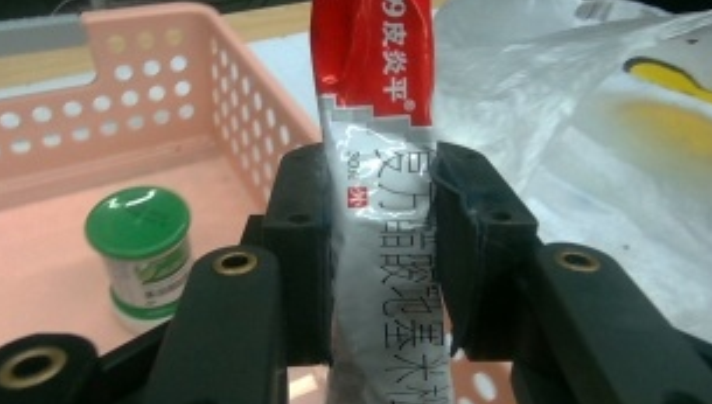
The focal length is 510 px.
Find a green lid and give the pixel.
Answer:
(141, 248)

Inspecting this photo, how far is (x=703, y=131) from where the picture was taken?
0.397 metres

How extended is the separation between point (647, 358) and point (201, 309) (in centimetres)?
5.5

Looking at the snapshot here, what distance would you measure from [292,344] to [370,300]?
0.061 ft

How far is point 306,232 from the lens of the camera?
81mm

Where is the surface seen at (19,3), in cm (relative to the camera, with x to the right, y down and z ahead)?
(-96.2, -56.8, 145.4)

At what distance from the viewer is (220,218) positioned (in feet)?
0.910

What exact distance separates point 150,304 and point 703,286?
289mm

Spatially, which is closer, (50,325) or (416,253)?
(416,253)

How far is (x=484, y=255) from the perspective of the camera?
0.265 feet

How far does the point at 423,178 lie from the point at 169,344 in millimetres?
54

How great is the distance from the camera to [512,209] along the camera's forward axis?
8.4 centimetres

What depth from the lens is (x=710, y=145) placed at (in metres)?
0.384

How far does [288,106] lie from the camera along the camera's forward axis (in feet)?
0.719

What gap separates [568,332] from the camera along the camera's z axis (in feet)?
0.211

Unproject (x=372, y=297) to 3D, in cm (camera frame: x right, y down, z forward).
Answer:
(0.3, 1.9, 9.8)

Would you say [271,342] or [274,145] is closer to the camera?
[271,342]
